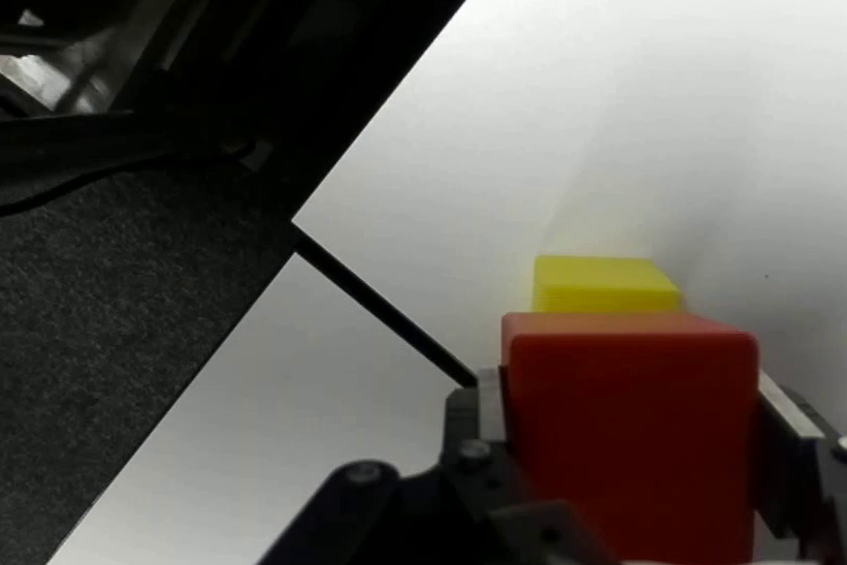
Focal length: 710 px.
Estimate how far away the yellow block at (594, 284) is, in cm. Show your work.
Physical size ≈ 4.9 cm
Endpoints: (534, 284), (673, 284)
Size in pixels = 673 - 534 = 139 px
Depth = focal length × physical size / size in pixels = 710 × 4.9 / 139 = 25.0 cm
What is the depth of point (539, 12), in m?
0.271
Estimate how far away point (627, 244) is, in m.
0.297
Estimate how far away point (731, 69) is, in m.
0.274
